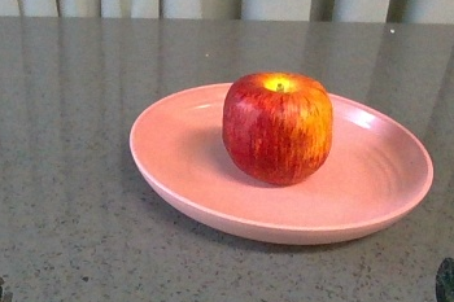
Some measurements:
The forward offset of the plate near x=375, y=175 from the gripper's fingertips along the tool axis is 22.2 centimeters.
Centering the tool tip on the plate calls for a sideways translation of 13.7 centimeters to the right.
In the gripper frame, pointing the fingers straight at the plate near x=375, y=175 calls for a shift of 13.7 centimeters to the right and 11.7 centimeters down.
